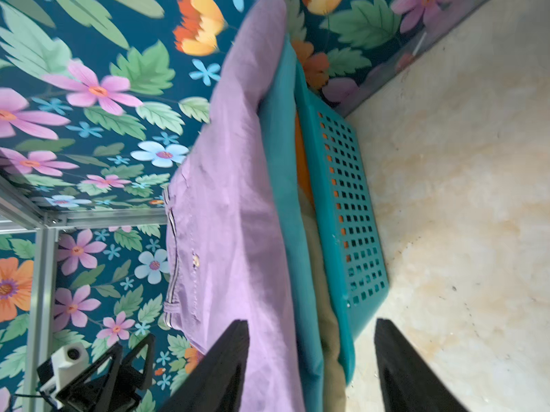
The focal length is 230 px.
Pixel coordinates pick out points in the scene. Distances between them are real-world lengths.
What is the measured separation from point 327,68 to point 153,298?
2.245ft

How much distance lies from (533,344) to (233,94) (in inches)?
10.03

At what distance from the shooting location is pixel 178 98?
289 millimetres

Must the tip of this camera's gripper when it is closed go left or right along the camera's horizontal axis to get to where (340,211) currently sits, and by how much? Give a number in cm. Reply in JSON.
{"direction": "right", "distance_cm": 4.2}

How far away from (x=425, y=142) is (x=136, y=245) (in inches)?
28.38

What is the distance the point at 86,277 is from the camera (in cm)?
62.1

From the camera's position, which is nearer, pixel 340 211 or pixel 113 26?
pixel 340 211

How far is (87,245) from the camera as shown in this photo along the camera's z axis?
634mm

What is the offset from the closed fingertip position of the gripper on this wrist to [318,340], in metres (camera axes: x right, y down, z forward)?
(0.014, 0.022, 0.036)

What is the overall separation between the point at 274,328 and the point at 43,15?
0.268 meters

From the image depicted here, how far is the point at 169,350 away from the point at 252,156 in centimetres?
71.4

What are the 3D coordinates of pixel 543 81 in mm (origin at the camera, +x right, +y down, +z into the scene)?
(180, -78, 135)

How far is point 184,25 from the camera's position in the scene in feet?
0.678

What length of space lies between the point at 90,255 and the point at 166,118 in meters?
0.496

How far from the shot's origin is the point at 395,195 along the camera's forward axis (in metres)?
0.227

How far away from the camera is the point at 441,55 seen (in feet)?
0.621

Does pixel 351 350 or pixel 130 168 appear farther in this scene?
pixel 130 168

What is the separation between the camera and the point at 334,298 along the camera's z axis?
15.4 cm

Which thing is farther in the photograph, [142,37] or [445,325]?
[142,37]

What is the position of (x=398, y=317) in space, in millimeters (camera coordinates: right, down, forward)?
(127, 107, 225)

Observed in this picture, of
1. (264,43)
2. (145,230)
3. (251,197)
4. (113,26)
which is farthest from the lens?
(145,230)

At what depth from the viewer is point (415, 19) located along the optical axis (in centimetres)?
20.3

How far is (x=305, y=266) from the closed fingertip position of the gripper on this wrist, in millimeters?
46

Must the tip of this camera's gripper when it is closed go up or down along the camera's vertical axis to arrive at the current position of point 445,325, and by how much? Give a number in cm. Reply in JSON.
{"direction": "down", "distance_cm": 4.8}

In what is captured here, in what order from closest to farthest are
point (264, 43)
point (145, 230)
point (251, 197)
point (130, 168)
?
point (251, 197) < point (264, 43) < point (130, 168) < point (145, 230)

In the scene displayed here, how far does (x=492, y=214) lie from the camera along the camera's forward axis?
0.159 metres

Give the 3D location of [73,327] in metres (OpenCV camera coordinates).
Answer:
(-0.462, 0.263, 0.593)
